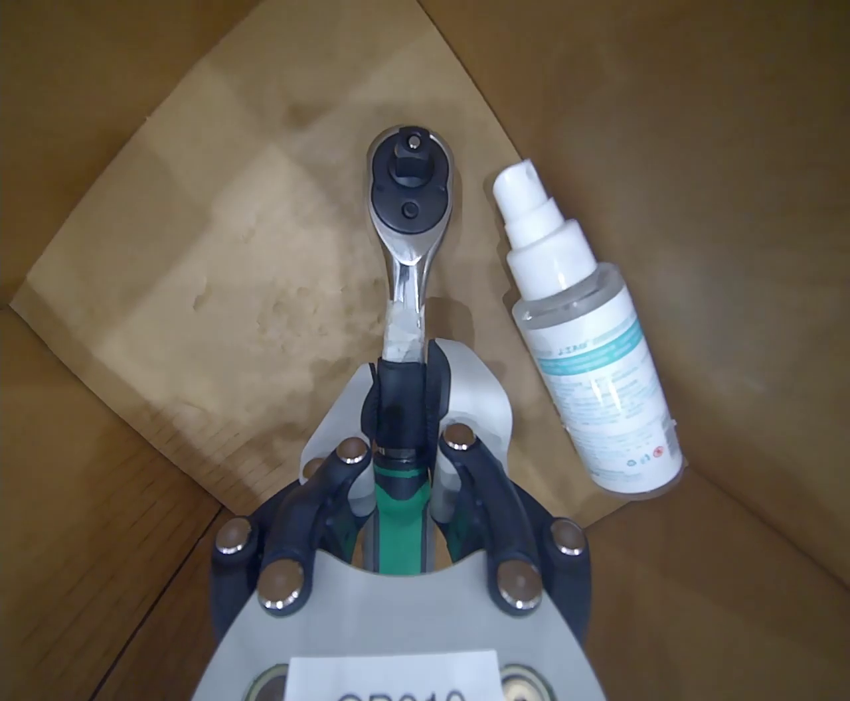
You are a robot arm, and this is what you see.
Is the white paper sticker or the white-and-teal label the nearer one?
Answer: white paper sticker
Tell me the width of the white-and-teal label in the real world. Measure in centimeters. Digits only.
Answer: 3.8
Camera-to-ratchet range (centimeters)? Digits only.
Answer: 9.8
